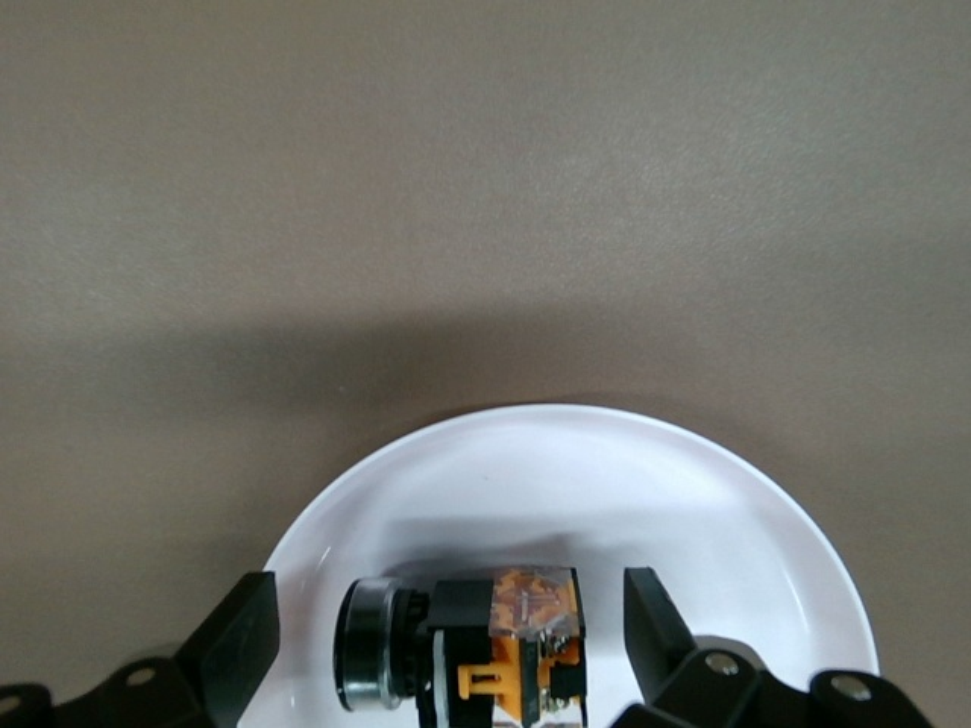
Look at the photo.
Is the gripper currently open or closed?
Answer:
The gripper is open.
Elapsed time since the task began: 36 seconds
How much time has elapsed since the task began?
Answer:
36 seconds
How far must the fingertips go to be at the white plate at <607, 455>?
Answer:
Approximately 2.2 in.
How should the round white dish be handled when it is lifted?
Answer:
Keep it level and steady.
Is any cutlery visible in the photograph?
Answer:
No, there is no cutlery visible in the photograph.
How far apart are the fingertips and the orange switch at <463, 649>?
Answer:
Approximately 0.8 in.
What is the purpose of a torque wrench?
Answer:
A torque wrench is used to tighten a fastener to a specified torque.
